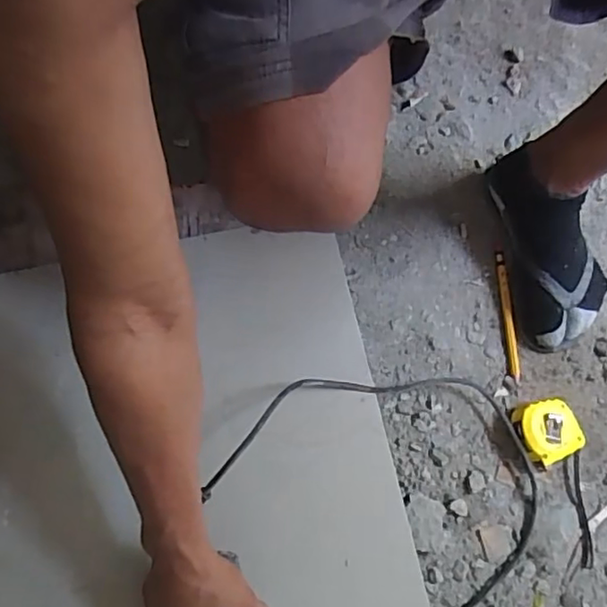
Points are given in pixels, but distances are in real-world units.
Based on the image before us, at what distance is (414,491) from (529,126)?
0.518 m

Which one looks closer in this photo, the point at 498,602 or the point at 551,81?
the point at 498,602

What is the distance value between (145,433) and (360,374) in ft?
0.961

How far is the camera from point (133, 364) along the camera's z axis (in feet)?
1.321

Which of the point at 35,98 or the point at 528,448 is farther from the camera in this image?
the point at 528,448

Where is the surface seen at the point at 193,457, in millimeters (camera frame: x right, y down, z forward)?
(-88, 124, 475)

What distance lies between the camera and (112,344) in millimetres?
394

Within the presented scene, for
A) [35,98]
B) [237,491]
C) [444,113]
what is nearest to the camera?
[35,98]

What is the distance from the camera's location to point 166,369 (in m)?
0.419

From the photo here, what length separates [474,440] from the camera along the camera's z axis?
2.260 feet

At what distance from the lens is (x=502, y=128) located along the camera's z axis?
0.811 meters

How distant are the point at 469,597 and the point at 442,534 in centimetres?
7.5

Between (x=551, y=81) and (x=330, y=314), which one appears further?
(x=551, y=81)

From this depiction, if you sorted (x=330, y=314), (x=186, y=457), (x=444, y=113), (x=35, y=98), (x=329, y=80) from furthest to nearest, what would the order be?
(x=444, y=113)
(x=330, y=314)
(x=186, y=457)
(x=329, y=80)
(x=35, y=98)

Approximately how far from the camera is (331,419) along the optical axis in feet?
2.155

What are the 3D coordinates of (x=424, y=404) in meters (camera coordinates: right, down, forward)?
(0.142, 0.118, 0.692)

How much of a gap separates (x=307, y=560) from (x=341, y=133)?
44.7cm

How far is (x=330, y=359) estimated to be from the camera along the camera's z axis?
2.187ft

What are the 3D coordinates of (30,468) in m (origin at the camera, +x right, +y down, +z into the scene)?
(-0.286, 0.173, 0.618)

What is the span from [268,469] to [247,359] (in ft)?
0.399

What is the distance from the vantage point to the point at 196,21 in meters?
0.404

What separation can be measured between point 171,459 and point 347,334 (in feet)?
0.940

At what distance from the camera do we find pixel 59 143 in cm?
29.9
